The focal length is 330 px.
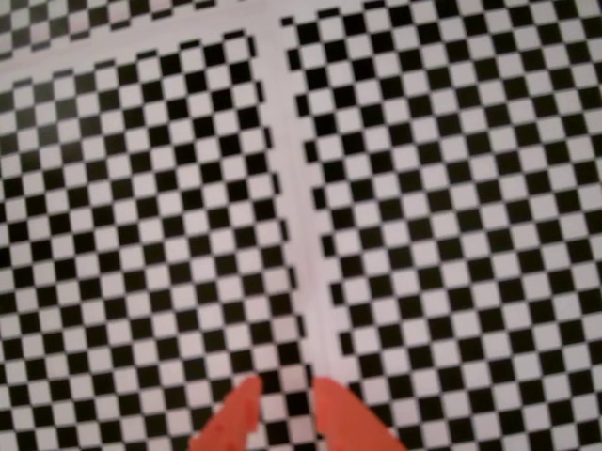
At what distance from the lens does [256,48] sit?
3.50 inches

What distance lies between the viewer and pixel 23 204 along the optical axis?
91mm

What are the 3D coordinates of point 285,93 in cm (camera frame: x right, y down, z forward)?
(-0.4, -3.7, 8.9)

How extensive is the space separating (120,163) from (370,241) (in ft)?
0.235

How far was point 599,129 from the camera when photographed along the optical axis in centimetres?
8.6

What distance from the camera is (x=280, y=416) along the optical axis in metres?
0.089

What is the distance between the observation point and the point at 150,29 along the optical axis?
0.295 ft

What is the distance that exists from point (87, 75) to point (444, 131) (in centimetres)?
9.9

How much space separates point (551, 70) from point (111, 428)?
155 mm

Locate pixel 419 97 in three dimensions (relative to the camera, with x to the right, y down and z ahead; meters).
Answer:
(0.032, -0.036, 0.088)

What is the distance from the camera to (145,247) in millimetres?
90

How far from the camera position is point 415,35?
8.8cm

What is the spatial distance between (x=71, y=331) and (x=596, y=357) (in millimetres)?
143

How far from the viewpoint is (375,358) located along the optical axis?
0.289 feet

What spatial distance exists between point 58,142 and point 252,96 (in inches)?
2.18

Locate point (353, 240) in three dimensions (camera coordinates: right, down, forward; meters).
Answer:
(0.015, 0.003, 0.088)

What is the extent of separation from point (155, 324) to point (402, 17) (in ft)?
0.351

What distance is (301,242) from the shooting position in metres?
0.089
